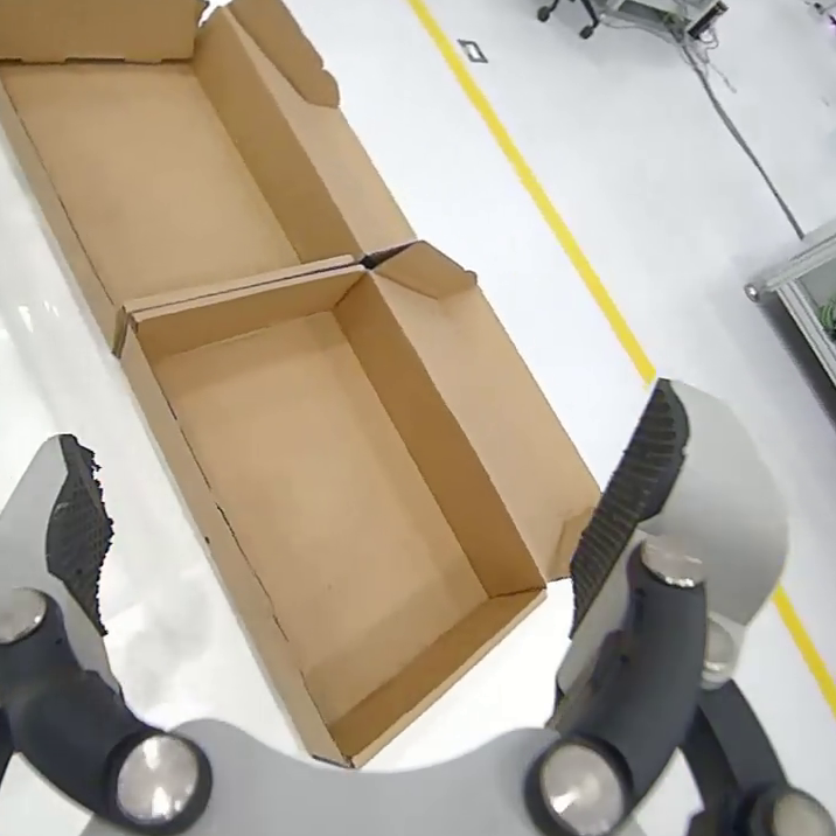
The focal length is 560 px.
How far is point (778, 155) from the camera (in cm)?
352.1
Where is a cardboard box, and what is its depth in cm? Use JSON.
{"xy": [385, 488], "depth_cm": 49.5}
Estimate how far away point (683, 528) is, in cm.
8.4
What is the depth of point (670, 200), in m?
2.591
